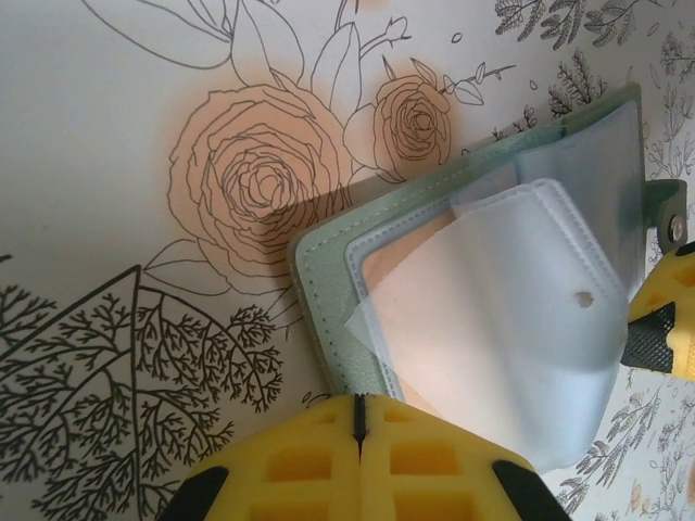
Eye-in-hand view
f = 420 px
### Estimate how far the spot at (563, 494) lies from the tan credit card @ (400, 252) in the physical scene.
5.8in.

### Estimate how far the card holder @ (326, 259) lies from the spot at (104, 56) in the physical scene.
2.0in.

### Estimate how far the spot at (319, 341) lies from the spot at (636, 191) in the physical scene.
6.1in.

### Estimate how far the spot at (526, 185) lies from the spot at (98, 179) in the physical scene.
4.3in.

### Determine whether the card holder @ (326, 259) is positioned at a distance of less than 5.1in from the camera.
Yes.

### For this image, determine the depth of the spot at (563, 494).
6.9in.

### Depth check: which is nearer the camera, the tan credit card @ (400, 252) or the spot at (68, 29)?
The spot at (68, 29).

